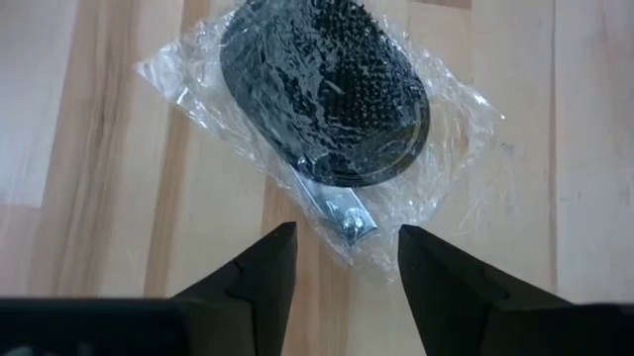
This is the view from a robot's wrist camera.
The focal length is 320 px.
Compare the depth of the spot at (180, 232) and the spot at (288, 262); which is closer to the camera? Closer: the spot at (288, 262)
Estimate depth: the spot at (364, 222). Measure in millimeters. Estimated at 133mm.
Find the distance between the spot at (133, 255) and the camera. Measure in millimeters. 128mm or so.
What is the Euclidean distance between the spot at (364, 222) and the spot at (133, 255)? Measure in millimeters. The distance is about 94mm.
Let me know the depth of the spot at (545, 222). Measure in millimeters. About 146mm.
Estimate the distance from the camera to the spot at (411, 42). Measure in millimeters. I'd say 150mm.
